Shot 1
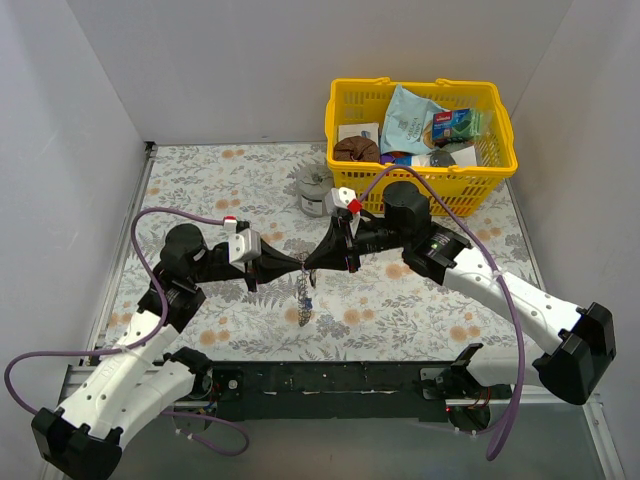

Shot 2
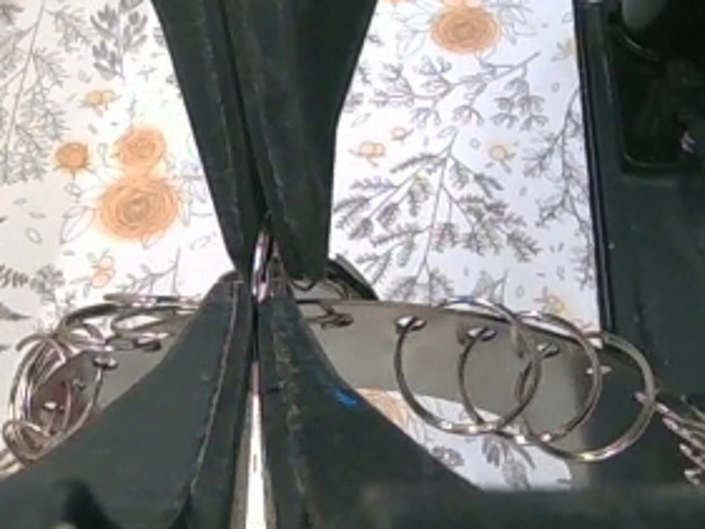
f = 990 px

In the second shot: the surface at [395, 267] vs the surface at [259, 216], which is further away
The surface at [395, 267].

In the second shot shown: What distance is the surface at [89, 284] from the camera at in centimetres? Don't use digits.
Forty-nine centimetres.

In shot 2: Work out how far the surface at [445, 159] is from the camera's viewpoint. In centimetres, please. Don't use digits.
Fifty-three centimetres.

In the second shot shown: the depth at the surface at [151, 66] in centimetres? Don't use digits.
Fifty-eight centimetres.

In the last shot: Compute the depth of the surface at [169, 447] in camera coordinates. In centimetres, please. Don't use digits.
Nine centimetres.

